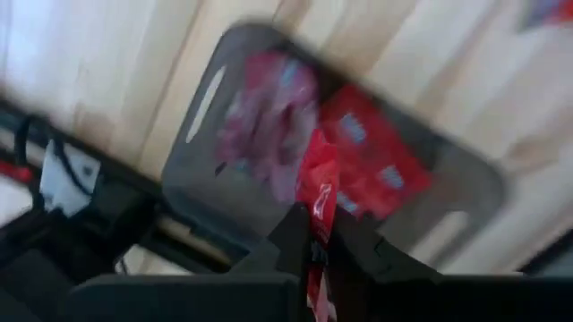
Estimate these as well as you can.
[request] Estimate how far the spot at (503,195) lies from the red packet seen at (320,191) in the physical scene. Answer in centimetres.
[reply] Approx. 25.9cm.
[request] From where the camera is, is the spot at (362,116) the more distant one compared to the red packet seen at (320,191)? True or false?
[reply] True.
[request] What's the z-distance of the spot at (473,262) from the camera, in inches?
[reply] Approx. 11.7in.
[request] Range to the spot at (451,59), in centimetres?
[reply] Approx. 22.5cm.
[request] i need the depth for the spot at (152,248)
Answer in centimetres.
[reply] Approx. 30.4cm.
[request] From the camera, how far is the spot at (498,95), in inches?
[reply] Approx. 9.1in.
